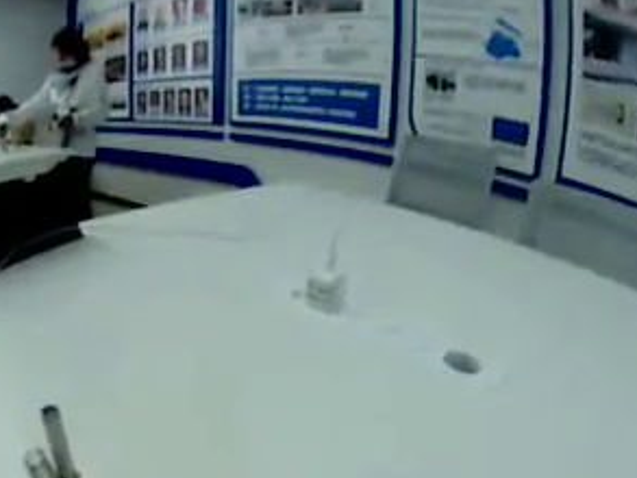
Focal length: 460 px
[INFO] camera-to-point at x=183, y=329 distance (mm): 437
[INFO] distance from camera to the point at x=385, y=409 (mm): 350
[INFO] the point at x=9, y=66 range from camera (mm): 3603
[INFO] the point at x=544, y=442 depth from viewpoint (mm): 324
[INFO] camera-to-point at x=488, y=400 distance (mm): 375
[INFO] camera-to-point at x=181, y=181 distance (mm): 3426
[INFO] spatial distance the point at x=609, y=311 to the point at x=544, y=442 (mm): 429
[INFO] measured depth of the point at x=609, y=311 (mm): 636
